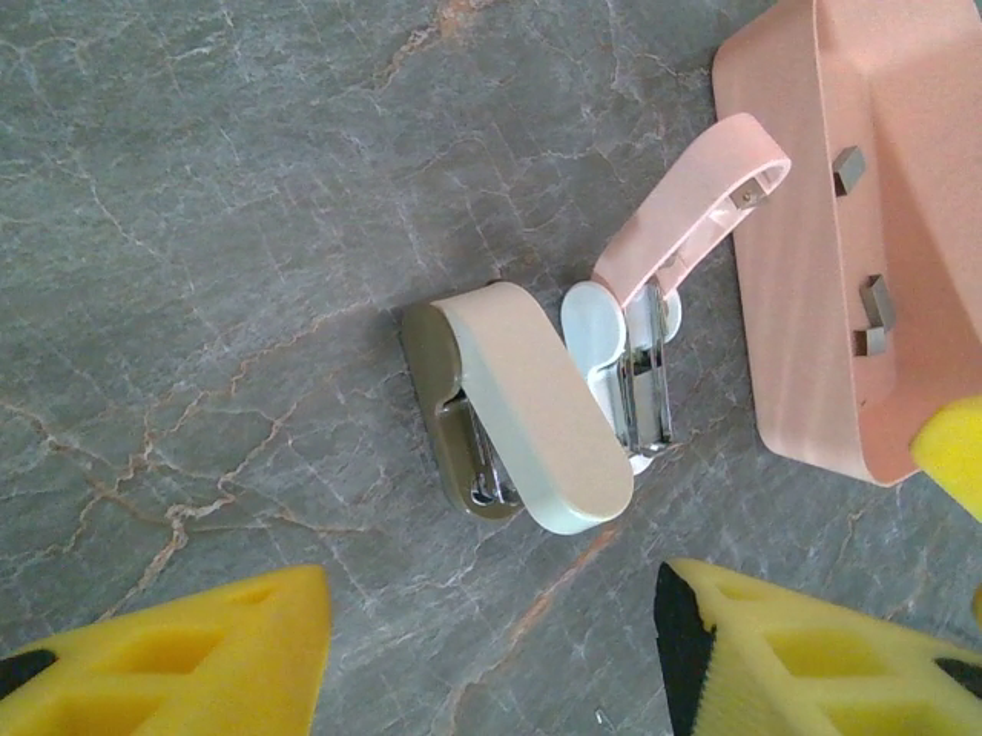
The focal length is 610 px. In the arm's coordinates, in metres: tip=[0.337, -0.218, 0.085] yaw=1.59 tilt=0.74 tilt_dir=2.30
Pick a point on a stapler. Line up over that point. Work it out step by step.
Stapler: pixel (516, 425)
Where the gripper would land: (333, 509)
Error right in the image ~ 0.029 m
Error up in the image ~ 0.021 m
Image right, in the arm's axes = (cos(yaw), sin(yaw)) = (cos(1.59), sin(1.59)) = (-0.019, 1.000)
Image up, in the arm's axes = (-sin(yaw), cos(yaw)) = (-1.000, -0.019)
Move = error right * image right + error up * image up = 0.029 * (-0.019, 1.000) + 0.021 * (-1.000, -0.019) = (-0.022, 0.029) m
New position = tip + move = (0.337, -0.218) + (-0.022, 0.029) = (0.315, -0.189) m
Distance to move = sqrt((-0.022)**2 + 0.029**2) = 0.036 m
Lined up to begin with (within 0.02 m)? 0.036 >= 0.02, so no
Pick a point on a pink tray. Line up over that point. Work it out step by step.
Pink tray: pixel (875, 75)
Where the gripper would land: (333, 509)
Error right in the image ~ 0.257 m
Error up in the image ~ 0.169 m
Image right, in the arm's axes = (cos(yaw), sin(yaw)) = (cos(1.59), sin(1.59)) = (-0.019, 1.000)
Image up, in the arm's axes = (-sin(yaw), cos(yaw)) = (-1.000, -0.019)
Move = error right * image right + error up * image up = 0.257 * (-0.019, 1.000) + 0.169 * (-1.000, -0.019) = (-0.174, 0.254) m
New position = tip + move = (0.337, -0.218) + (-0.174, 0.254) = (0.163, 0.036) m
Distance to move = sqrt((-0.174)**2 + 0.254**2) = 0.308 m
Lined up to begin with (within 0.02 m)? 0.308 >= 0.02, so no
